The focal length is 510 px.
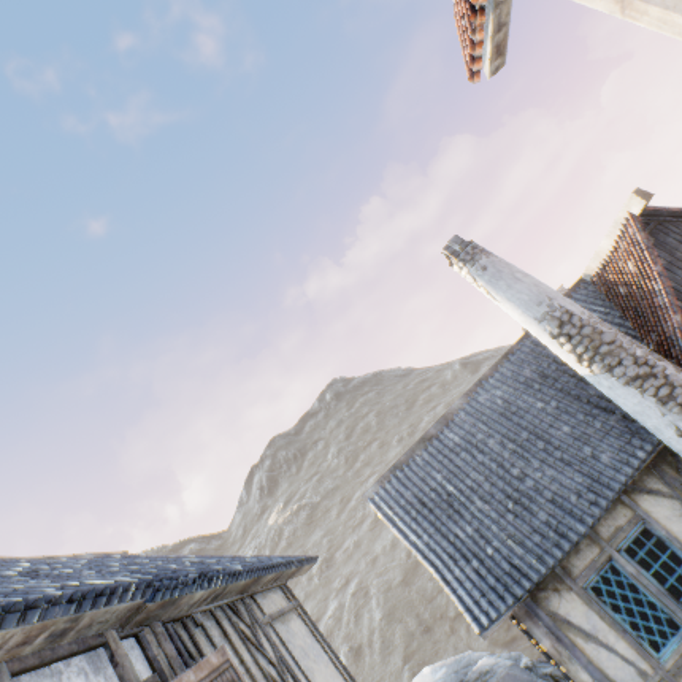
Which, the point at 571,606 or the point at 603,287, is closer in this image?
the point at 571,606

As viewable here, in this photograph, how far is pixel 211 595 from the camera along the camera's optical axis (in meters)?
6.14

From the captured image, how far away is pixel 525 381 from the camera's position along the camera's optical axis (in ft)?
40.7

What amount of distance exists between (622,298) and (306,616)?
30.5 feet

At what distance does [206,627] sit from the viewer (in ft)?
20.7

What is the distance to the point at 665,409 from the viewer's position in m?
9.35

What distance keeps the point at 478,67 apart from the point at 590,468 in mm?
7918

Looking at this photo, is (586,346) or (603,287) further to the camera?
(603,287)

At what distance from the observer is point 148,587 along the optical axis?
4433 millimetres

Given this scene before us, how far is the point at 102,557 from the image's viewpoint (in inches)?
425

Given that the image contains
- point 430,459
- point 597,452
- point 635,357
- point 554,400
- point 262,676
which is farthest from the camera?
point 430,459

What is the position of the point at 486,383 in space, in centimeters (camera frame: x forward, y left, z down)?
(1296, -334, 88)

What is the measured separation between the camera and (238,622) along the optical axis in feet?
24.0

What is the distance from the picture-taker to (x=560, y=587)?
9.78 m

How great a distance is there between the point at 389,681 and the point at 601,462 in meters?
34.3

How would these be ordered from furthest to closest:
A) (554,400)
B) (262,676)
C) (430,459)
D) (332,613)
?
(332,613), (430,459), (554,400), (262,676)

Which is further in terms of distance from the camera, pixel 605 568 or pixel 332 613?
pixel 332 613

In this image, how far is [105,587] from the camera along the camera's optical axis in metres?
3.77

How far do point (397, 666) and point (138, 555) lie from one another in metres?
33.4

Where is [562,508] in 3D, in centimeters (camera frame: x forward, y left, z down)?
(1005, -379, 285)

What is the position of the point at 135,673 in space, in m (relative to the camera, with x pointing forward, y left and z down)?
(4.49, 1.79, 2.78)

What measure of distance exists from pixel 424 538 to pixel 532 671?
3379mm

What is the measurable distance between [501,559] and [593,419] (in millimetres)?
3250
